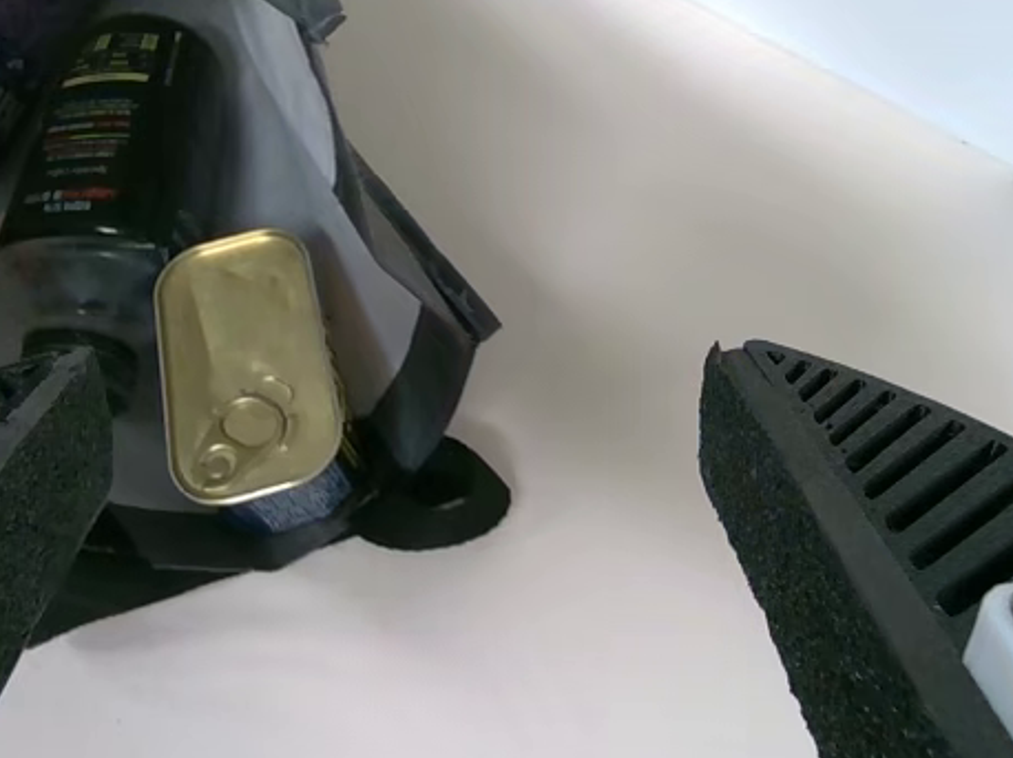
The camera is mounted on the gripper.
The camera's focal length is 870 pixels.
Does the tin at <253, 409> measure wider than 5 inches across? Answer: No.
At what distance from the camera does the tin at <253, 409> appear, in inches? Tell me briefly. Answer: Estimated at 11 inches.
